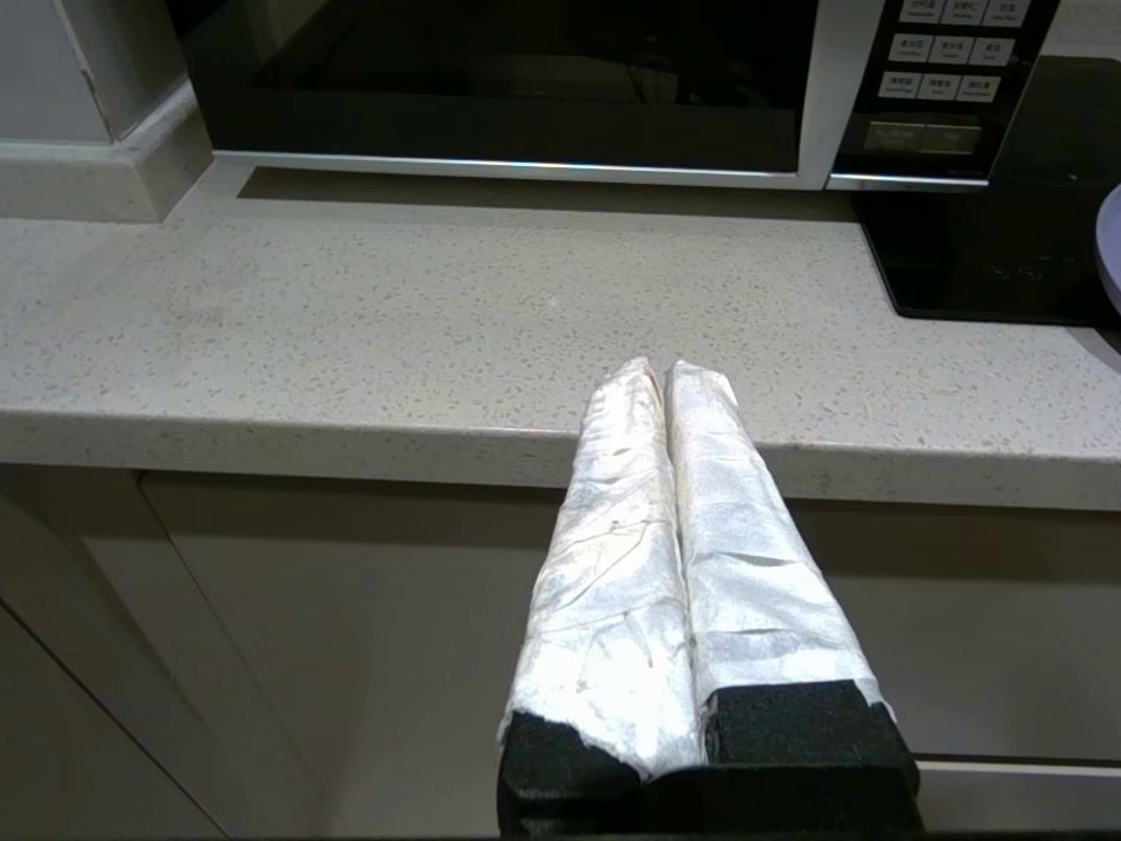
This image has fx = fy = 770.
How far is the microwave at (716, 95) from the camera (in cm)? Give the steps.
Real size: about 46.7 cm
Endpoints: (197, 95), (1022, 95)
Apparent size = 1022 - 197 = 825 px
Depth = focal length * real size / apparent size = 770 * 46.7 / 825 = 43.6 cm
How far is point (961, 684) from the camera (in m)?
0.534
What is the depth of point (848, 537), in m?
0.422
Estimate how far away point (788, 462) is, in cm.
35.6
